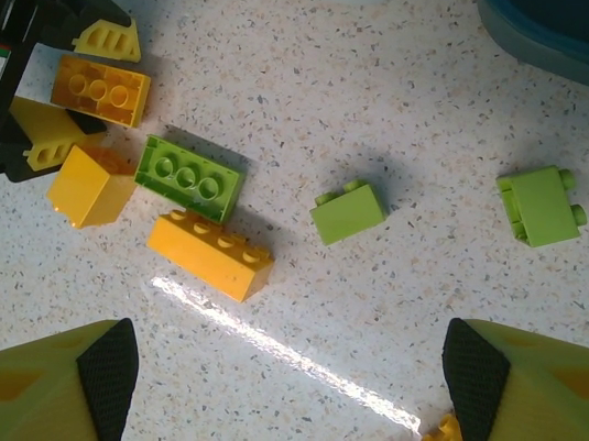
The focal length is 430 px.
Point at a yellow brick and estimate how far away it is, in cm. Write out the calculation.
Position in the image: (217, 256)
Endpoints: (156, 221), (264, 282)
Size in pixels = sqrt((264 - 156)**2 + (282 - 221)**2) = 124 px
Physical size ~ 6.8 cm
Distance from the camera = focal length * physical size / size in pixels = 430 * 6.8 / 124 = 23.6 cm
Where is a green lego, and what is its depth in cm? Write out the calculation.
Position in the image: (542, 216)
Endpoints: (532, 171), (555, 242)
Size in pixels = sqrt((555 - 532)**2 + (242 - 171)**2) = 75 px
Physical size ~ 3.1 cm
Distance from the camera = focal length * physical size / size in pixels = 430 * 3.1 / 75 = 17.8 cm
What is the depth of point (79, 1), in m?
0.201
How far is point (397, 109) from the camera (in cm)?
22.8
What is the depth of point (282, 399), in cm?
24.7
